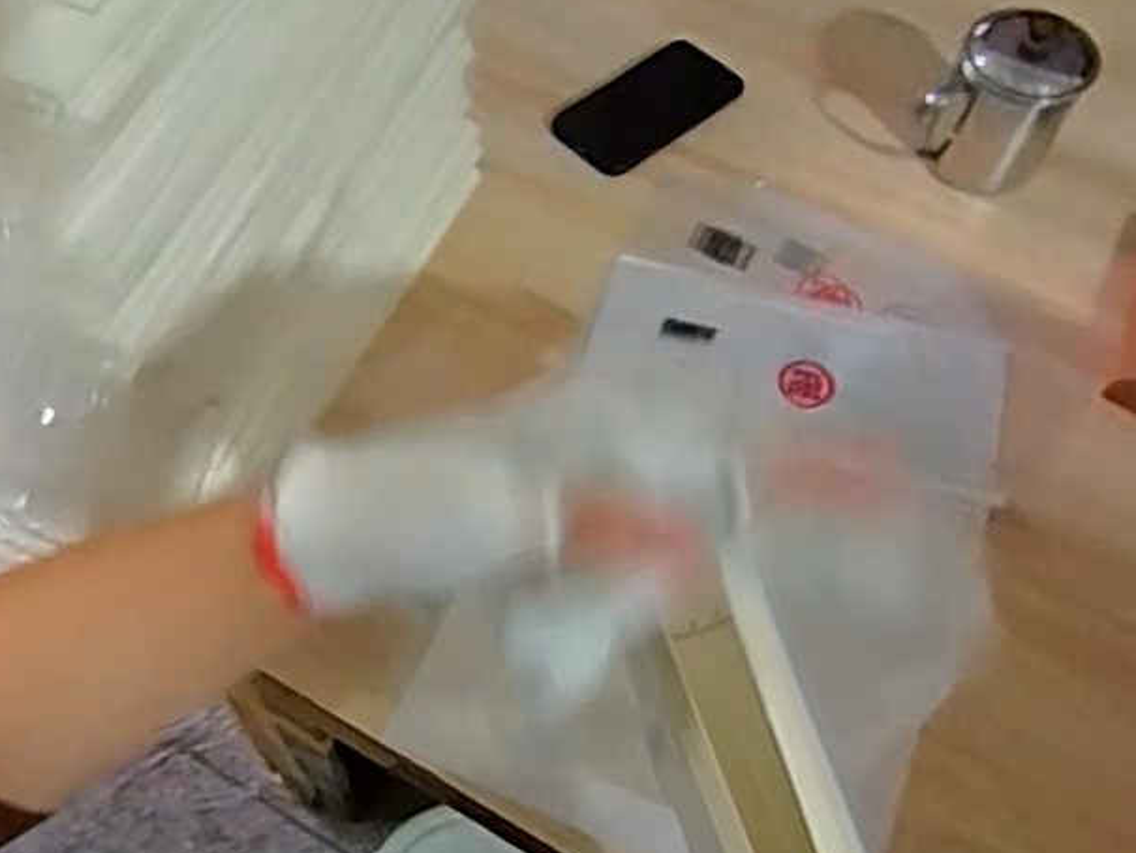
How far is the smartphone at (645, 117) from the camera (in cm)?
83.5
